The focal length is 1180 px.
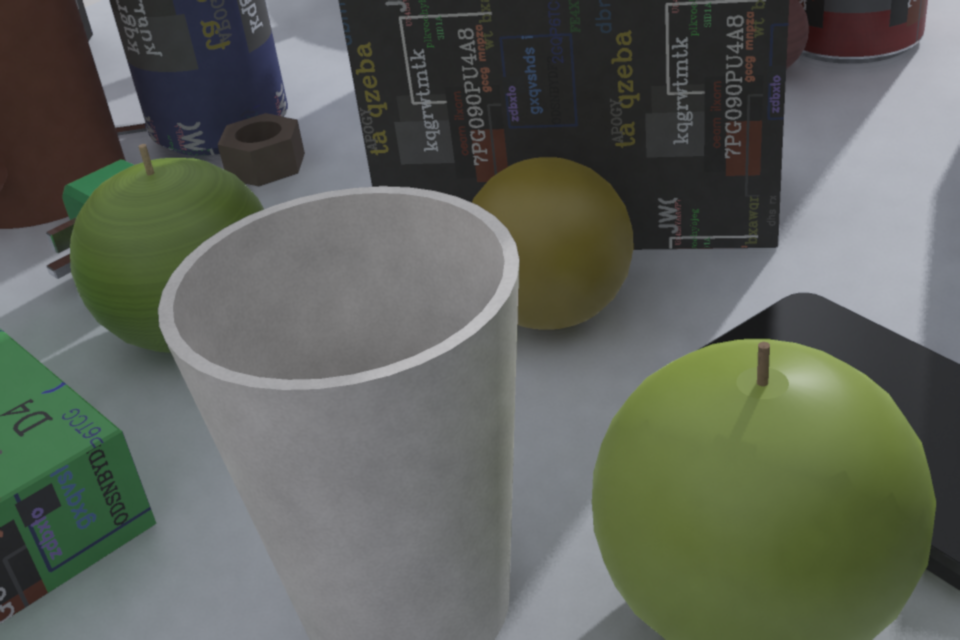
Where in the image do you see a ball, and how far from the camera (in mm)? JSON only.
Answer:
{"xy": [561, 238], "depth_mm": 363}

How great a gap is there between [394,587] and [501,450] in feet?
0.13

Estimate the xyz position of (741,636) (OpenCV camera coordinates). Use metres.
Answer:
(0.055, 0.066, 0.247)

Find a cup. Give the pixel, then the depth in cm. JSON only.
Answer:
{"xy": [376, 448], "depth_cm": 23.1}

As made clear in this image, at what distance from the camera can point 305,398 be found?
0.22m

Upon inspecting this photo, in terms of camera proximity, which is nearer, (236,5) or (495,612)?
(495,612)

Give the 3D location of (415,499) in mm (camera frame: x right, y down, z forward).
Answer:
(-13, 37, 244)

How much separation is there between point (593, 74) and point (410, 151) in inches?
2.83

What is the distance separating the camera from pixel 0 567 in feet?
1.02

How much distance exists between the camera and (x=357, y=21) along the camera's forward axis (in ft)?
1.30

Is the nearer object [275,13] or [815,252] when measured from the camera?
[815,252]

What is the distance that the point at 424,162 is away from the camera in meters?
0.42

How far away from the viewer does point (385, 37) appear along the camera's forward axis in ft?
1.31

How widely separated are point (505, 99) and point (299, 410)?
0.21 metres

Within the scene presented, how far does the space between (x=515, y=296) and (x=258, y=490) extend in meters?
0.07

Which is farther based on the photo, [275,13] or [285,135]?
[275,13]

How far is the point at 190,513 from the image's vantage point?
345 mm

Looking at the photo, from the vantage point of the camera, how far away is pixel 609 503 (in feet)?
0.86

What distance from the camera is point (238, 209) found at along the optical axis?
388 millimetres
